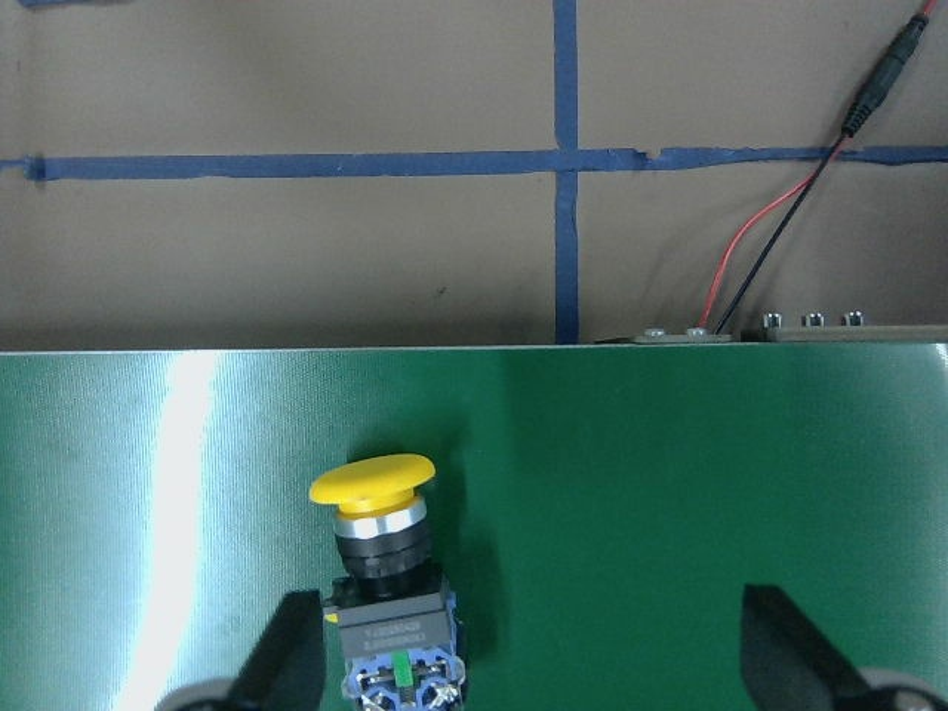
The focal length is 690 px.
At its longest, the yellow cap located at (371, 488) measures roughly four centimetres.
